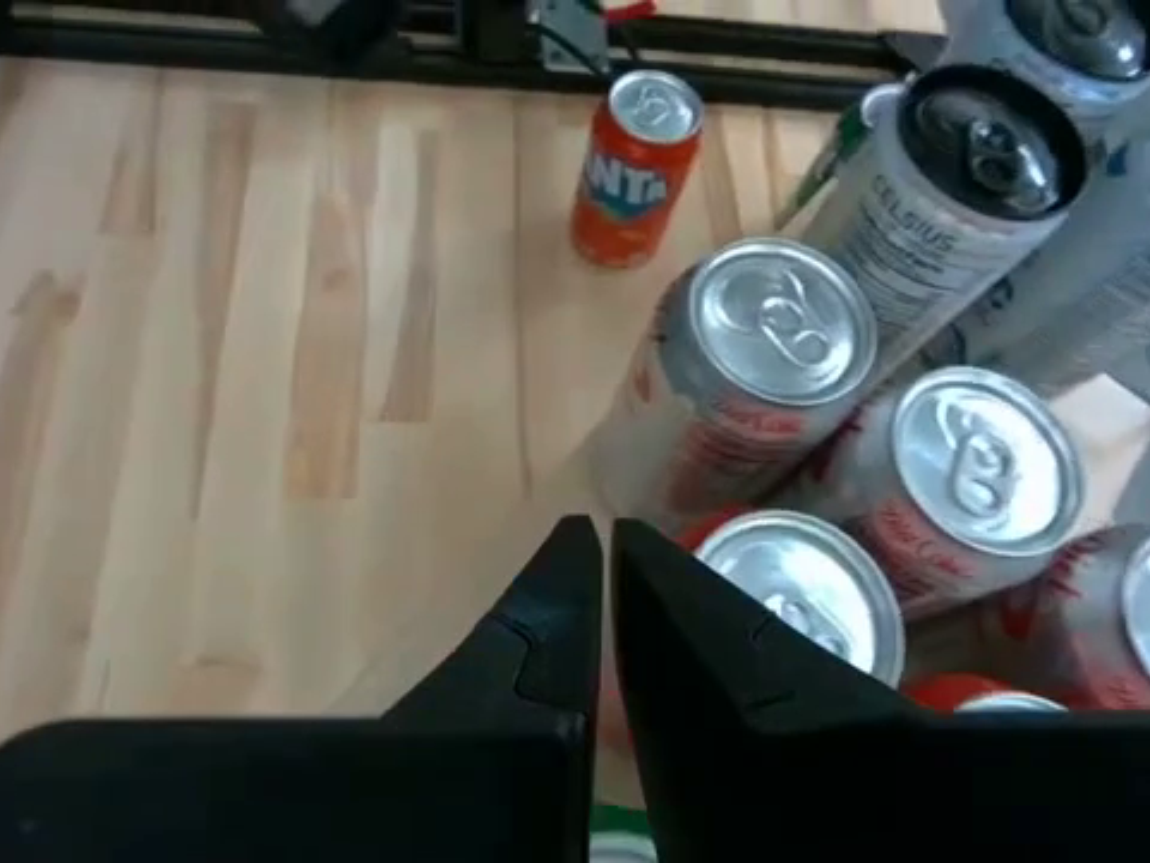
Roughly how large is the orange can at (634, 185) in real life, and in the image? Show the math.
Actual span: about 12.3 cm
Endpoints: (616, 267), (659, 73)
Apparent span = sqrt((659 - 616)^2 + (267 - 73)^2) = 199 px
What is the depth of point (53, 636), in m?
0.40
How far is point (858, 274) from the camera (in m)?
0.23
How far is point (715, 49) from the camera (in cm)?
62.5
